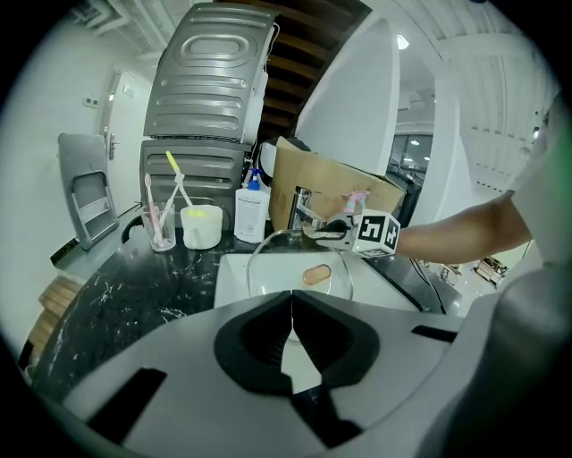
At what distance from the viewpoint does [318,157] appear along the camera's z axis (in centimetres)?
40.7

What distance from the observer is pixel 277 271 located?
33.7 centimetres

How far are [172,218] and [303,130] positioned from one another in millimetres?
2138

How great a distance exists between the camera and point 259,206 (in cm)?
33.9

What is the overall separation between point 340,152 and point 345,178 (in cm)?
83.6

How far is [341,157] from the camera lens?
3.463 ft

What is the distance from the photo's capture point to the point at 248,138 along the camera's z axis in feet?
1.870

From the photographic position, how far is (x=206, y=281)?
8.64 inches

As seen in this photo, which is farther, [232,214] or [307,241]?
[232,214]

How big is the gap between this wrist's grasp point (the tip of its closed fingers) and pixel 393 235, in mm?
233

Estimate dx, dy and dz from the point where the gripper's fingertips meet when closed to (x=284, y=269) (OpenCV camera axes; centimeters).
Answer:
(-1.5, 6.2, 23.6)

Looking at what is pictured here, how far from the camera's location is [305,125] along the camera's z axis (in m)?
1.725

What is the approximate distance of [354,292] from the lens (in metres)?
0.306

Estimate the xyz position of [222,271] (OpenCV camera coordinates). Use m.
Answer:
(-0.148, 0.105, 0.286)

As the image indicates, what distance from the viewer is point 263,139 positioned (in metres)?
1.999

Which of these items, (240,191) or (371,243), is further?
(240,191)

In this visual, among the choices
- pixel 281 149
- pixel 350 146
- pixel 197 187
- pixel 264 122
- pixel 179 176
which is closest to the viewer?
pixel 179 176

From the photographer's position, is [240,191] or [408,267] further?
[408,267]

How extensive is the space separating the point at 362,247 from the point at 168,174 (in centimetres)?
77.2

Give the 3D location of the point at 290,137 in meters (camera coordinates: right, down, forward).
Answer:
(0.061, -1.525, 2.079)

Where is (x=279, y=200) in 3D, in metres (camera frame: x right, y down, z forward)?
(-0.040, -0.126, 0.667)

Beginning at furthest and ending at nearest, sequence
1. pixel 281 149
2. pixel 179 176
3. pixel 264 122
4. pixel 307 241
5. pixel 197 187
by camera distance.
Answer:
pixel 264 122 → pixel 281 149 → pixel 197 187 → pixel 307 241 → pixel 179 176

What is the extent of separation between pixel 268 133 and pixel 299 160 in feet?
6.587

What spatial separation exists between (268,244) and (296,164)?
1.080 ft

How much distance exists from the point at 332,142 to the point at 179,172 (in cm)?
132.9

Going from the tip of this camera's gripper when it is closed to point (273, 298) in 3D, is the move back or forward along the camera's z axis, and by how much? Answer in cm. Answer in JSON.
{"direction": "back", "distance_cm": 2.0}

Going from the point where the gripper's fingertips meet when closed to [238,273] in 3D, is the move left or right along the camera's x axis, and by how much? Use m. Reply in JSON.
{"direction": "left", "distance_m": 0.133}
